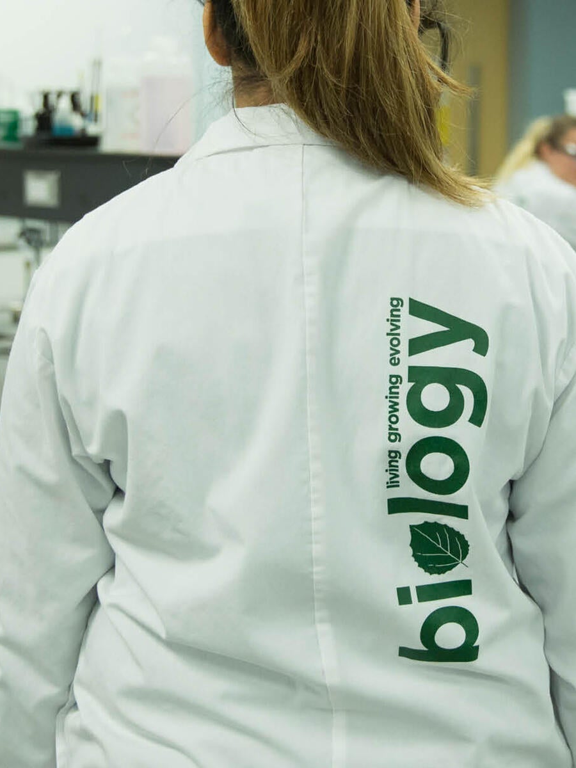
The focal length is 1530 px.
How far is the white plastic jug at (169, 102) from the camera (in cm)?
238.5
